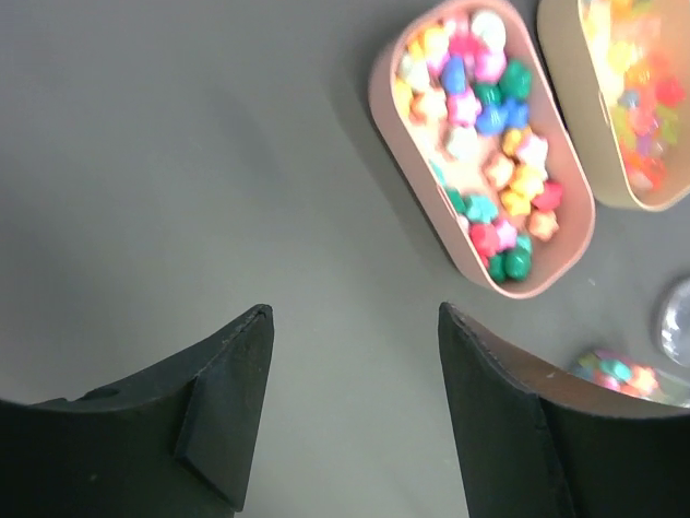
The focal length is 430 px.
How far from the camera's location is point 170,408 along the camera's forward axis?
0.07m

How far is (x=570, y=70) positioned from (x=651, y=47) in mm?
100

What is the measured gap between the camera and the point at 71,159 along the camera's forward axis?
228mm

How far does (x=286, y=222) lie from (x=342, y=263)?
0.05 meters

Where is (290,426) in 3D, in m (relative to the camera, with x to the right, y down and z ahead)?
(-0.037, 0.116, 0.295)

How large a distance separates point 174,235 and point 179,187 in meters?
0.03

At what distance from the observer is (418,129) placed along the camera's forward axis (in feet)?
0.93

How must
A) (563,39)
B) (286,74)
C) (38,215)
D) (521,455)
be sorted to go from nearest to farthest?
(521,455)
(38,215)
(286,74)
(563,39)

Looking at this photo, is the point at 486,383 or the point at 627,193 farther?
the point at 627,193

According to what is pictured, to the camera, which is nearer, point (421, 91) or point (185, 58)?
point (185, 58)

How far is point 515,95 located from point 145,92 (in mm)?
226

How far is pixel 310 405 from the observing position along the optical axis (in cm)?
29.7

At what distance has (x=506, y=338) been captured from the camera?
344 millimetres

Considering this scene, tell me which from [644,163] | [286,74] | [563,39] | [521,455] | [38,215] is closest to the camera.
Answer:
[521,455]

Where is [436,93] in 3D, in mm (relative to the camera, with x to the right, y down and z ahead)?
(58, -105, 270)

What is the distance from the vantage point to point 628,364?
359 mm

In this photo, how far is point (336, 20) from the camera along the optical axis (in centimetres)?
26.0

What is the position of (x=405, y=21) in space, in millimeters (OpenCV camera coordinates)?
(39, -154, 275)

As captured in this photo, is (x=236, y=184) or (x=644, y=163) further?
(x=644, y=163)

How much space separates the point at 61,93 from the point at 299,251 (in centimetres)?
15.4

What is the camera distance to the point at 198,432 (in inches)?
3.18

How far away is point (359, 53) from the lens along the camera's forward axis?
26.8 cm
